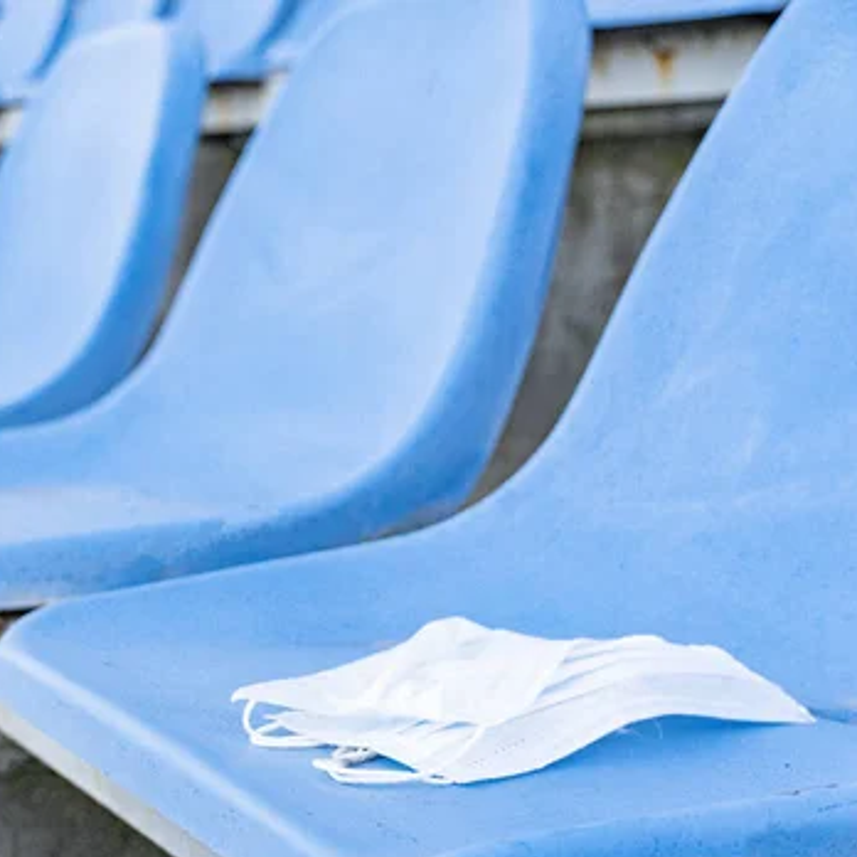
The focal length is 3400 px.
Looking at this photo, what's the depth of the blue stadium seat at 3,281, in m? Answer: 2.047 m
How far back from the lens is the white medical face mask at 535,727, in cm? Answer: 111.4 cm
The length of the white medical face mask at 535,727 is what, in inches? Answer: 6.8 in
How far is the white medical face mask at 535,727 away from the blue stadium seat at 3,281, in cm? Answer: 97.9 cm
